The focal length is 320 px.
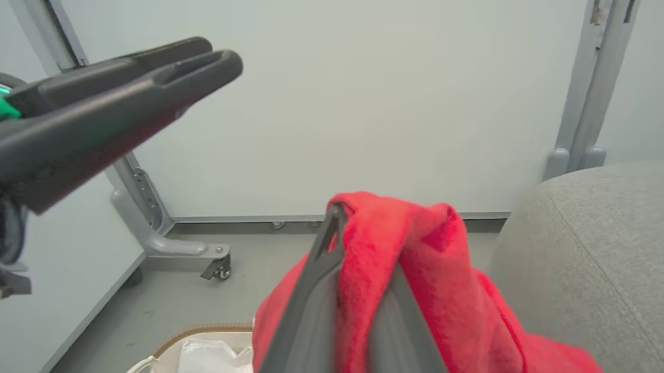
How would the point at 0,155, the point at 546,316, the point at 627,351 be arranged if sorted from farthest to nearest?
the point at 546,316 → the point at 627,351 → the point at 0,155

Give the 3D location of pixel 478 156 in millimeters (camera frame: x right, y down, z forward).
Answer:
(305, -63, 658)

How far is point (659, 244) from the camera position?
0.260m

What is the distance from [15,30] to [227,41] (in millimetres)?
341

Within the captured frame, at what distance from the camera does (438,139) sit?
65.5 centimetres

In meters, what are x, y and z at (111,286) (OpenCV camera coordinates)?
(-0.470, 0.215, 0.690)

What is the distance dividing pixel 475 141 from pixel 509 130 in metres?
0.066

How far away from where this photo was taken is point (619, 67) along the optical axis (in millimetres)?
529

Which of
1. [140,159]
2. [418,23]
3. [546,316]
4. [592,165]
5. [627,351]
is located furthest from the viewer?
[140,159]

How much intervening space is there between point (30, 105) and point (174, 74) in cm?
7.2

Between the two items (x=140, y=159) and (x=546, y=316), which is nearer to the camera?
(x=546, y=316)

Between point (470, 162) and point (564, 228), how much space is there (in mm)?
358

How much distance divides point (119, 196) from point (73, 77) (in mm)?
663

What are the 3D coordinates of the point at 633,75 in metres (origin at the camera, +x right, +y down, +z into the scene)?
(0.530, -0.195, 0.531)

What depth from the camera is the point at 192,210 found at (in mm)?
871

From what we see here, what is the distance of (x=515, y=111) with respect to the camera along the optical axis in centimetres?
59.8

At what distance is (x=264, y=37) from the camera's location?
597 millimetres

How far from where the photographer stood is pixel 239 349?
49.6cm

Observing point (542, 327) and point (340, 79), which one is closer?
point (542, 327)

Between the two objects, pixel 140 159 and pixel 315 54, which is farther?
pixel 140 159

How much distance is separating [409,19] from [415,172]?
306 mm

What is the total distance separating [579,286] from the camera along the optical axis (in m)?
0.281

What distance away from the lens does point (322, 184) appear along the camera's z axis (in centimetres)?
75.9
